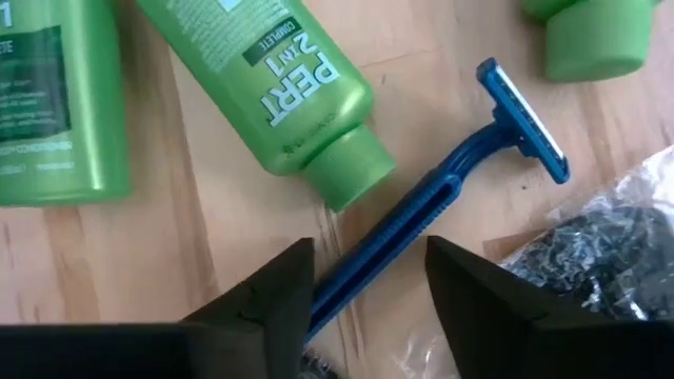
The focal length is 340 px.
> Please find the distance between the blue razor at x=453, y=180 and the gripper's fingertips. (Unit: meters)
Roughly 0.032 meters
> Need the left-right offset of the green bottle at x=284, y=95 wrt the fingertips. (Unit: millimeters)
Left by 24 millimeters
